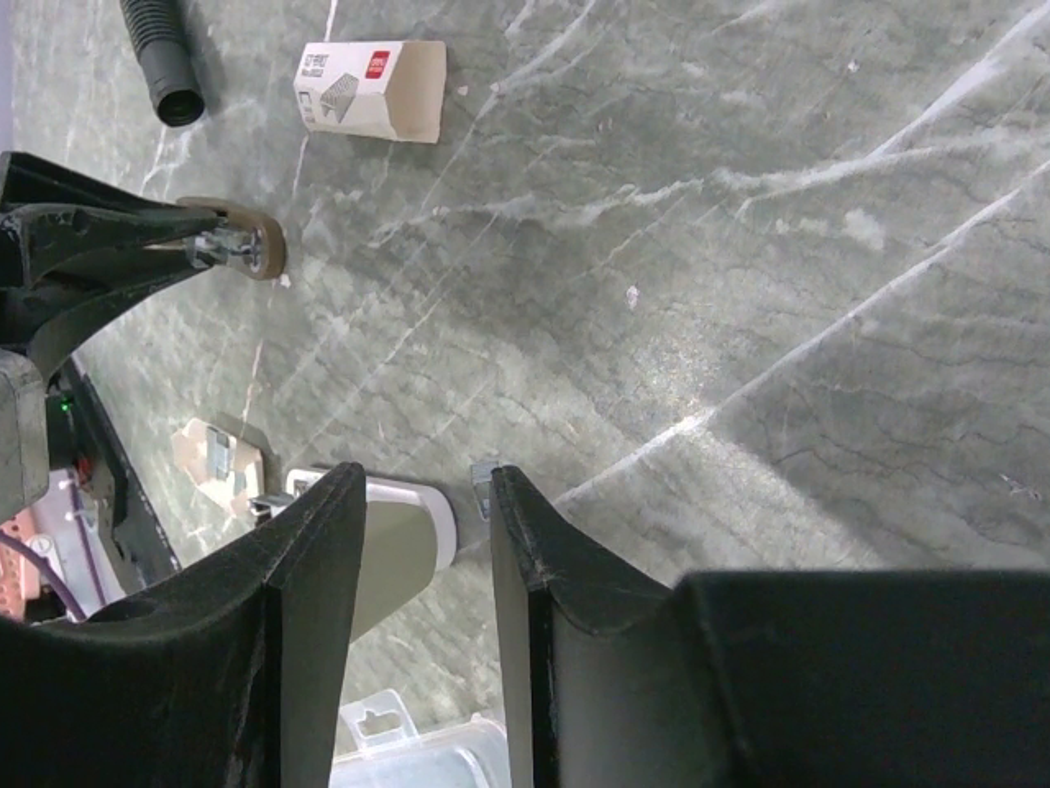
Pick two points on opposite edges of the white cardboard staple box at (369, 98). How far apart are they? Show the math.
Actual size ≈ 2.6 cm
Endpoints: (369, 43), (369, 135)
Size in the image = 135 − 43 = 92 px
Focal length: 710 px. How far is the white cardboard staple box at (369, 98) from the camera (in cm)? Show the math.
Depth = focal length × actual size / size in the image = 710 × 2.6 / 92 = 20.1 cm
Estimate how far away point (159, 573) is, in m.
0.51
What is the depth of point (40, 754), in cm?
4.0
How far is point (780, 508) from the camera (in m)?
0.16
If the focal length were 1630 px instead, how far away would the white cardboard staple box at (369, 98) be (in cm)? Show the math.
Depth = focal length × actual size / size in the image = 1630 × 2.6 / 92 = 46.1 cm
